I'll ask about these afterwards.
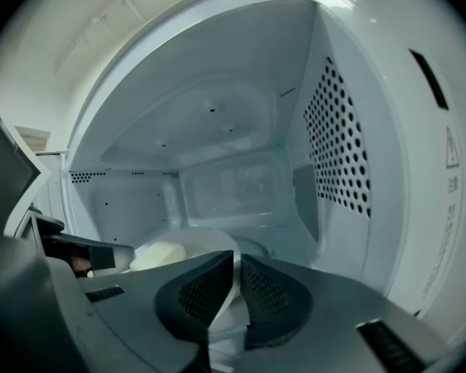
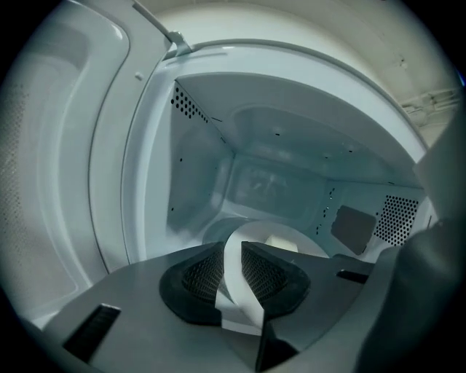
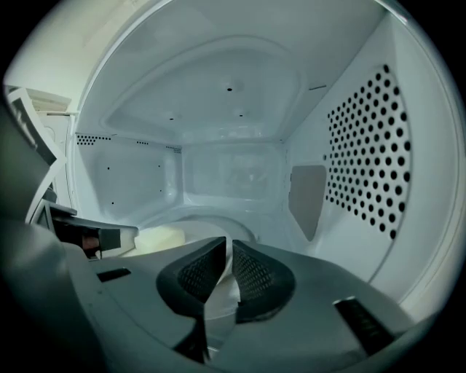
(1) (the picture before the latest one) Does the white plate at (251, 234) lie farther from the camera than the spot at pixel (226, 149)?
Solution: no
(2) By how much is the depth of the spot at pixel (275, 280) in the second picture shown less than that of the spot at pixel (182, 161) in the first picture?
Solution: 22.6 cm
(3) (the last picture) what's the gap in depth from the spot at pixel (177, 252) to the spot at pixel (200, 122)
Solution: 10.6 cm
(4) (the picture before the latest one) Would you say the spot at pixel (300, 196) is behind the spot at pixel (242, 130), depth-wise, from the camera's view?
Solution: yes
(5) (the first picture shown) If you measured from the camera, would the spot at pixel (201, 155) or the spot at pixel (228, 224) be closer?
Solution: the spot at pixel (201, 155)
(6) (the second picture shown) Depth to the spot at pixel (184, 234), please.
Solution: 15.1 cm
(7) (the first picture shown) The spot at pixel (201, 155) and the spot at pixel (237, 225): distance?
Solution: 19.4 cm
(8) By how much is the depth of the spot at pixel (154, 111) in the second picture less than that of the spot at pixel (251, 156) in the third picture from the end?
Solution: 23.2 cm
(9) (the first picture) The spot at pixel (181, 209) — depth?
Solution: 33.9 cm
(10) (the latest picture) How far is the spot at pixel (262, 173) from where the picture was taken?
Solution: 26.6 cm
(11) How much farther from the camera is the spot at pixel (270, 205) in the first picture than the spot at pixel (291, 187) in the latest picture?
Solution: 11.5 cm
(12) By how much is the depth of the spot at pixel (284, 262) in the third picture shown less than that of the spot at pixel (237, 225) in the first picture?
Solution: 25.4 cm
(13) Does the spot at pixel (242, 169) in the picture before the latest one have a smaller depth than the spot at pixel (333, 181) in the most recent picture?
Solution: no
